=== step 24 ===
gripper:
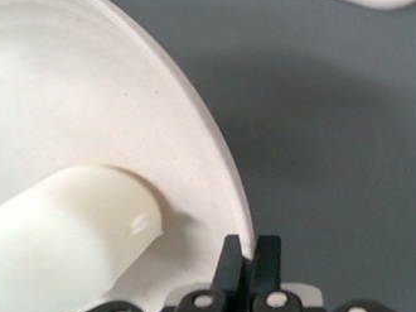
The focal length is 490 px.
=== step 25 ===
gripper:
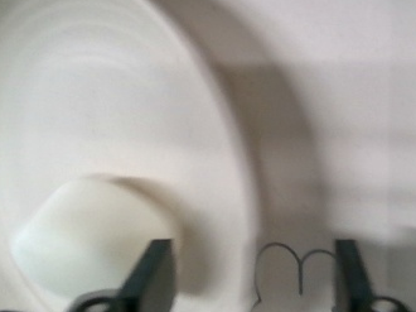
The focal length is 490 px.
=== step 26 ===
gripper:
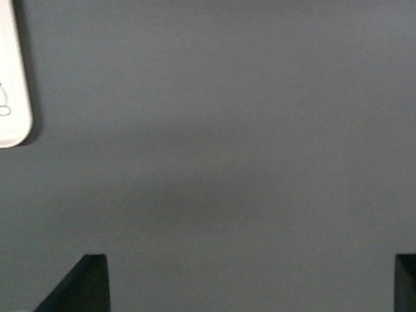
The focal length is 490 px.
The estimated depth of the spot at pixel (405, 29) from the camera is 49.4 cm.
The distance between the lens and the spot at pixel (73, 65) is 57.8 cm.
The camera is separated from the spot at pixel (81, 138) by 60.3 cm.
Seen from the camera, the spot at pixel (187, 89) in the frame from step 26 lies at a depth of 56.1 cm.
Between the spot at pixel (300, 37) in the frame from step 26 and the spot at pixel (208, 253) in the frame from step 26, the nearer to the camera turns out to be the spot at pixel (300, 37) in the frame from step 26.
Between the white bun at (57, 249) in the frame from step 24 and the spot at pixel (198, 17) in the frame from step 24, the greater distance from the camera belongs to the spot at pixel (198, 17) in the frame from step 24.
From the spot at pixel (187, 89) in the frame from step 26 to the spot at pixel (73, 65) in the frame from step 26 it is 13.5 cm.
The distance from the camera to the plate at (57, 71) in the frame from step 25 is 25.2 cm.
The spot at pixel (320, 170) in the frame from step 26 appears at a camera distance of 55.8 cm.
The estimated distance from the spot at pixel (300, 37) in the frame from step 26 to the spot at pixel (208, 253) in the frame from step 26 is 28.2 cm.
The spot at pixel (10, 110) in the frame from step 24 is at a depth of 19.0 cm.
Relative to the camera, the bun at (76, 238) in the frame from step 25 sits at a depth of 22.0 cm.
